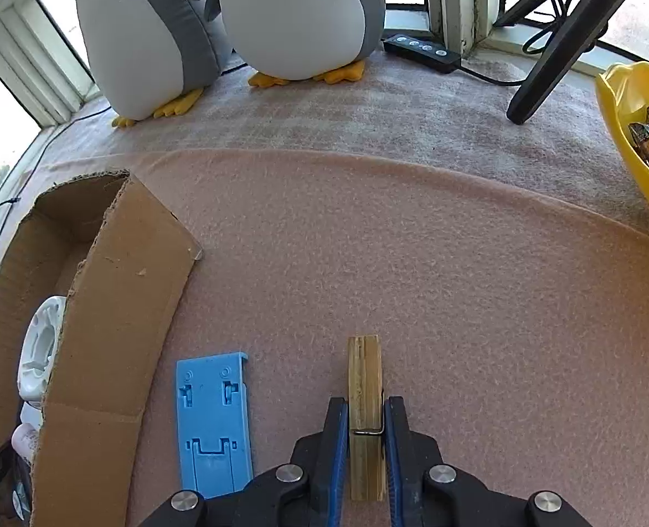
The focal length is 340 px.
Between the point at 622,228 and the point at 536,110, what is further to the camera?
the point at 536,110

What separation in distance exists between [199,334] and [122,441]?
6.8 centimetres

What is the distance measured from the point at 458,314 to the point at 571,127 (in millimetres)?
162

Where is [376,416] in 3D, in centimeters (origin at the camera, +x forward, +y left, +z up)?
(11.0, -1.8, -5.3)

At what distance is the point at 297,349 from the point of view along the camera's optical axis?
144 millimetres

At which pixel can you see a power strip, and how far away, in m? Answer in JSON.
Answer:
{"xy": [420, 51], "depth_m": 0.234}

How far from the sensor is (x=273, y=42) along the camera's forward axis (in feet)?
0.738

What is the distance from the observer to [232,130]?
251 mm

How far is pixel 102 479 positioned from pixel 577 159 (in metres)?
0.306

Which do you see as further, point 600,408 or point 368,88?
point 368,88

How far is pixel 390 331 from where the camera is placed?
13.7cm

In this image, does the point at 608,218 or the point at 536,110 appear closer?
the point at 608,218

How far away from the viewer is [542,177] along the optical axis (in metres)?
0.158

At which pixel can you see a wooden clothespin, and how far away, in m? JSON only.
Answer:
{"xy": [364, 367], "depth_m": 0.120}

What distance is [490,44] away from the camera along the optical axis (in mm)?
229

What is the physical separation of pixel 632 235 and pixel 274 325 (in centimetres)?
18.9

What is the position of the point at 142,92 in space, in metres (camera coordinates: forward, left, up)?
(0.290, 0.193, 0.185)

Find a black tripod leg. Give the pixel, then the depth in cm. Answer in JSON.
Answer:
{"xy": [558, 57], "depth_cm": 13.9}

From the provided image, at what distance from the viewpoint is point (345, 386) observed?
0.130 m

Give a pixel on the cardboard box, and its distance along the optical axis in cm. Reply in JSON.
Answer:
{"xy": [109, 323], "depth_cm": 12.5}

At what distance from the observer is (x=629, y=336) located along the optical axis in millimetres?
103
